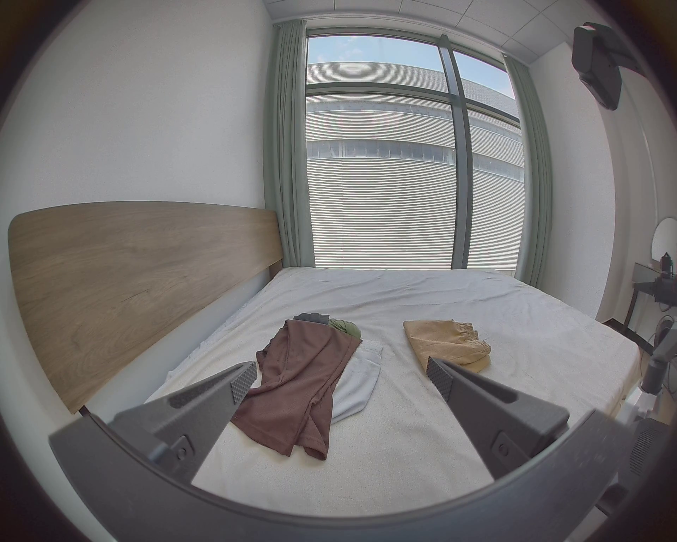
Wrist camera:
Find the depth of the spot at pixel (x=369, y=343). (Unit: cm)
Estimated at 55.1 centimetres.
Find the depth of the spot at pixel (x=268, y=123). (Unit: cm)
Estimated at 115.3 centimetres.
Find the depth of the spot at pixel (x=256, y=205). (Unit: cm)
Estimated at 118.4 centimetres.
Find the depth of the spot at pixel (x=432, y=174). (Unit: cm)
Estimated at 141.3 centimetres.
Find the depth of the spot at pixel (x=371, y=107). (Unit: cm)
Estimated at 127.3 centimetres.
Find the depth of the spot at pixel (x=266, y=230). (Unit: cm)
Estimated at 120.0 centimetres.
